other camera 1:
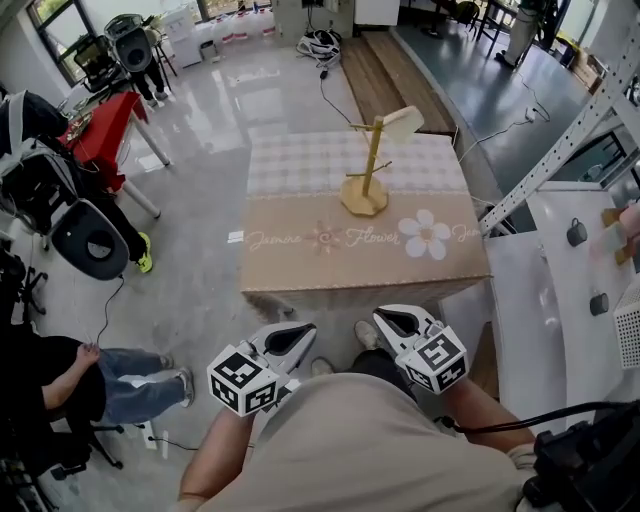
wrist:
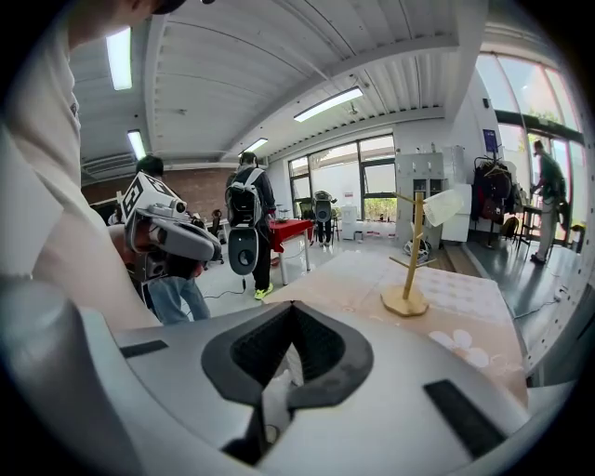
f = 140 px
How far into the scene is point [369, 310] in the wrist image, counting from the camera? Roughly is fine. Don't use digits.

thirty-seven centimetres

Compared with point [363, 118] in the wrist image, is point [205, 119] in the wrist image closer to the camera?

yep

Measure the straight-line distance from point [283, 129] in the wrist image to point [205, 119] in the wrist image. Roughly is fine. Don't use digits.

one hundred seventy-seven centimetres

